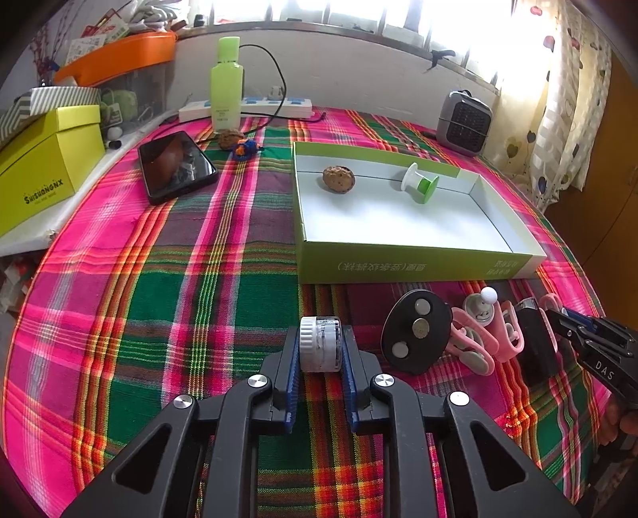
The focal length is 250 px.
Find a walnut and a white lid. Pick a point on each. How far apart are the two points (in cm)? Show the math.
Walnut: at (338, 178), depth ≈ 20.6 cm
White lid: at (321, 344), depth ≈ 10.3 cm
Gap across the image ≈ 11.4 cm
Depth gap = 20.6 - 10.3 = 10.3 cm
Straight-line distance = √(gap across the image² + depth gap²) = √(11.4² + 10.3²) = 15.4 cm
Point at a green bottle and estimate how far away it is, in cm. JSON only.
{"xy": [226, 86], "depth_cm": 25.2}
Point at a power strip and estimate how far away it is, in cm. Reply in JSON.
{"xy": [255, 108], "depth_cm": 35.9}
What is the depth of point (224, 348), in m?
0.121
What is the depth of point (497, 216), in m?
0.234
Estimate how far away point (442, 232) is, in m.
0.210
